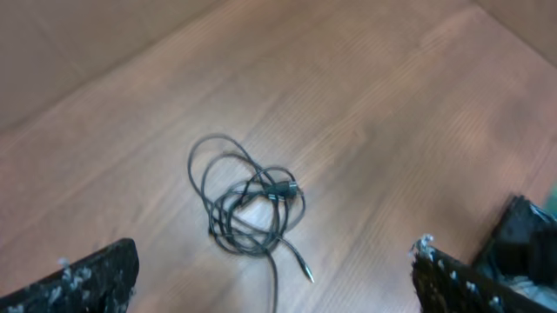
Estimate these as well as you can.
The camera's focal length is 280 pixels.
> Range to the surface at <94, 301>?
77 mm
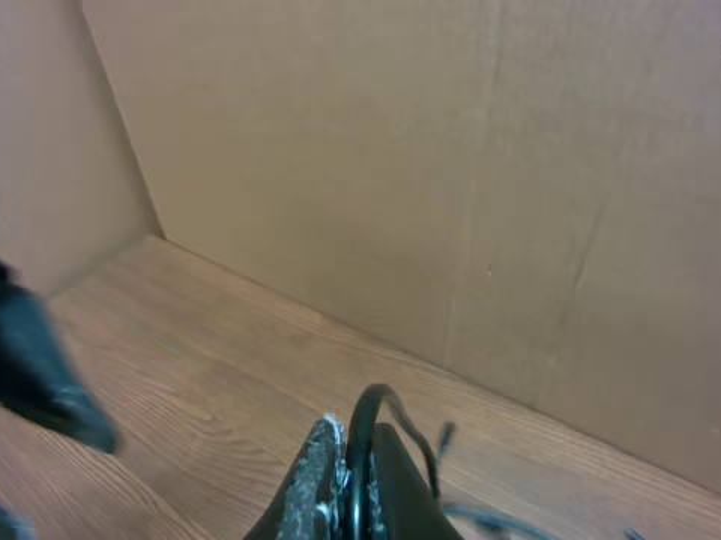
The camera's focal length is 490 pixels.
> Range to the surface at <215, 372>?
800 mm
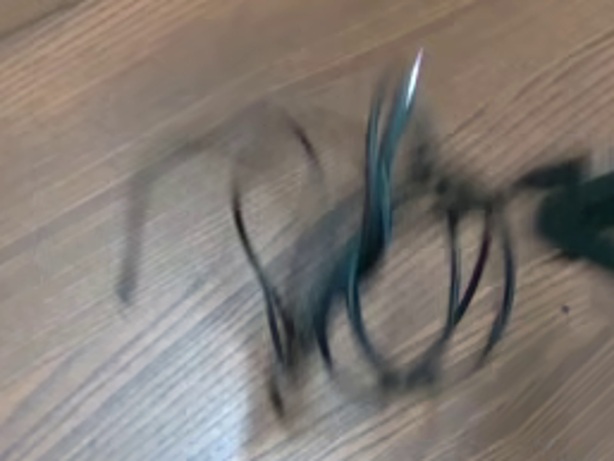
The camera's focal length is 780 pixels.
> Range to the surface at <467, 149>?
628 mm
